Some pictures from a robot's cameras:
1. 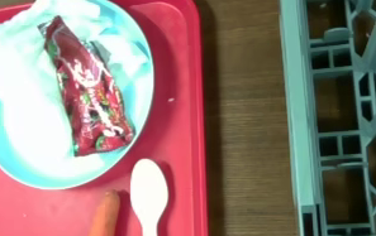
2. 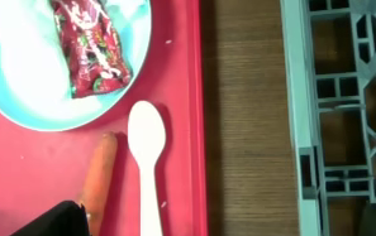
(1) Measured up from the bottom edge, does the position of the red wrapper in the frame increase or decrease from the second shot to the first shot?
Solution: Decrease.
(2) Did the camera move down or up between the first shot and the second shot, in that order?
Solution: Down.
